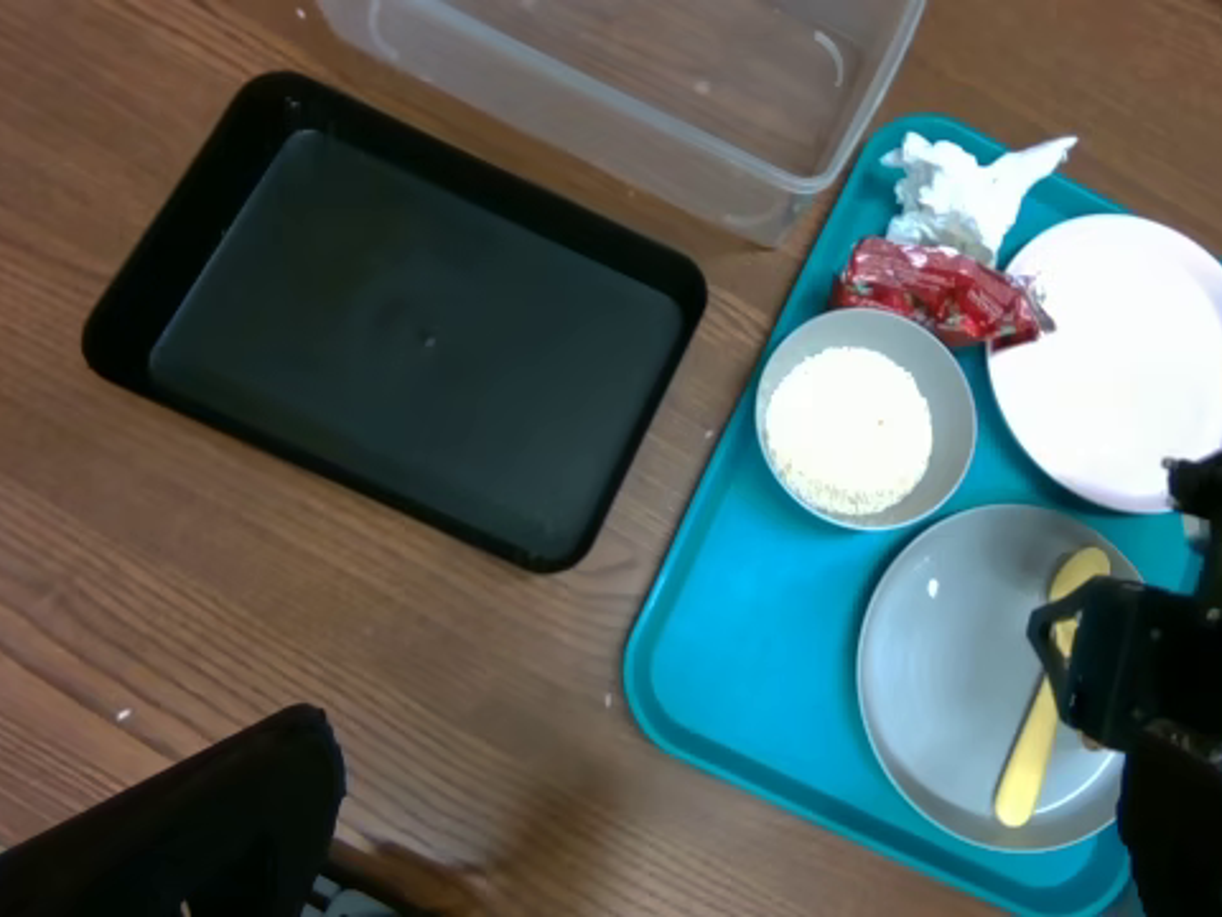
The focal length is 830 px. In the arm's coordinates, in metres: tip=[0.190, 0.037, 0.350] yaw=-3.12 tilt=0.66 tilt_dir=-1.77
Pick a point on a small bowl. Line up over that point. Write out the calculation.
Small bowl: at (869, 329)
Going straight down, the gripper lands at: (616, 645)
Gap right in the picture ≈ 0.132 m
Gap up in the picture ≈ 0.172 m
Picture right, in the arm's axes = (cos(yaw), sin(yaw)) = (cos(-3.12), sin(-3.12)) = (-1.000, -0.022)
Picture up, in the arm's axes = (-sin(yaw), cos(yaw)) = (0.022, -1.000)
Move = gap right × picture right + gap up × picture up = 0.132 × (-1.000, -0.022) + 0.172 × (0.022, -1.000) = (-0.128, -0.175) m
Goal = tip + move = (0.190, 0.037) + (-0.128, -0.175) = (0.062, -0.138) m
Distance to move = √((-0.128)² + (-0.175)²) = 0.217 m
Lined up before moving (within 0.02 m)? 0.217 ≥ 0.02, so no
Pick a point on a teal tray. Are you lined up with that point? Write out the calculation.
Teal tray: at (739, 661)
Going straight down, the gripper lands at: (616, 645)
Gap right in the picture ≈ 0.067 m
Gap up in the picture ≈ -0.007 m
Picture right, in the arm's axes = (cos(yaw), sin(yaw)) = (cos(-3.12), sin(-3.12)) = (-1.000, -0.022)
Picture up, in the arm's axes = (-sin(yaw), cos(yaw)) = (0.022, -1.000)
Move = gap right × picture right + gap up × picture up = 0.067 × (-1.000, -0.022) + (-0.007) × (0.022, -1.000) = (-0.067, 0.006) m
Goal = tip + move = (0.190, 0.037) + (-0.067, 0.006) = (0.123, 0.043) m
Distance to move = √((-0.067)² + 0.006²) = 0.067 m
Lined up (within 0.02 m)? 0.067 ≥ 0.02, so no
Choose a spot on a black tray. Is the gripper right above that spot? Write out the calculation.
Black tray: at (370, 304)
Going straight down, the gripper lands at: (616, 645)
Gap right in the picture ≈ -0.141 m
Gap up in the picture ≈ 0.185 m
Picture right, in the arm's axes = (cos(yaw), sin(yaw)) = (cos(-3.12), sin(-3.12)) = (-1.000, -0.022)
Picture up, in the arm's axes = (-sin(yaw), cos(yaw)) = (0.022, -1.000)
Move = gap right × picture right + gap up × picture up = -0.141 × (-1.000, -0.022) + 0.185 × (0.022, -1.000) = (0.145, -0.182) m
Goal = tip + move = (0.190, 0.037) + (0.145, -0.182) = (0.335, -0.145) m
Distance to move = √(0.145² + (-0.182)²) = 0.233 m
Lined up (within 0.02 m)? 0.233 ≥ 0.02, so no
